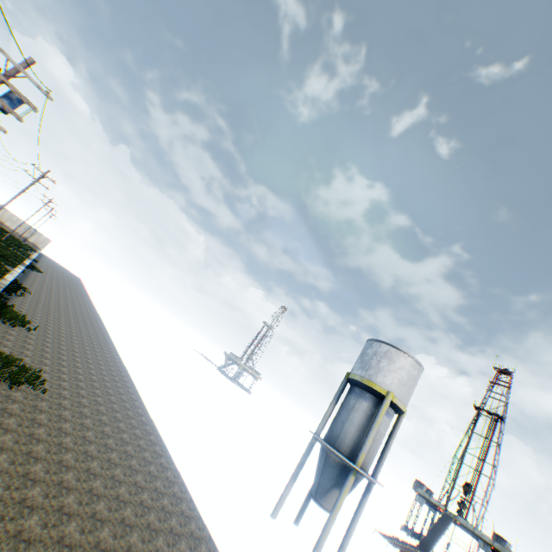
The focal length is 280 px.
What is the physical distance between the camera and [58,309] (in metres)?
27.6

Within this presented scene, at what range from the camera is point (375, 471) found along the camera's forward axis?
1728 cm

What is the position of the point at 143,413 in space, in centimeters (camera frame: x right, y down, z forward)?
(-851, 884, 1773)

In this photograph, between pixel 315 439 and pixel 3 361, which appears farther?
pixel 315 439

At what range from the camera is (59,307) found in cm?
2873

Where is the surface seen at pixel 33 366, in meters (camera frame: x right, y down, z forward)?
(-11.33, 4.24, 12.88)

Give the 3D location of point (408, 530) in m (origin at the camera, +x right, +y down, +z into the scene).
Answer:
(21.78, 41.79, 45.41)

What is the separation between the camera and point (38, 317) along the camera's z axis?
21.1 metres

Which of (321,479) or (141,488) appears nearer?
(141,488)

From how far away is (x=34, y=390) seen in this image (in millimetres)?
11922

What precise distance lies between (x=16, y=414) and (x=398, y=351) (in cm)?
1943

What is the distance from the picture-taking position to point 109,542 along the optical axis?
7.65m

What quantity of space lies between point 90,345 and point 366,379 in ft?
74.0

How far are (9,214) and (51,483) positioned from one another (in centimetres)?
7628

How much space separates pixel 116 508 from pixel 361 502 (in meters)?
14.3

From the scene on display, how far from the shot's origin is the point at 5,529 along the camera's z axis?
20.4 ft

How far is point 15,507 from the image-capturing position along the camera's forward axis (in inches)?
268

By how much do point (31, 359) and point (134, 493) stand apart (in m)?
9.32

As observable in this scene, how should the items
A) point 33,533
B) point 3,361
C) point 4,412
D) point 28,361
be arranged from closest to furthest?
point 33,533 → point 4,412 → point 3,361 → point 28,361

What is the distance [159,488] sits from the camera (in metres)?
11.5

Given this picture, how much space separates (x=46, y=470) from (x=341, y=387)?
15982 millimetres

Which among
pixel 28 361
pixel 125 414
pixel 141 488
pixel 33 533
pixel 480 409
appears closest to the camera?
pixel 33 533

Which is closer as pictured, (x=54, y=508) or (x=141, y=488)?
(x=54, y=508)
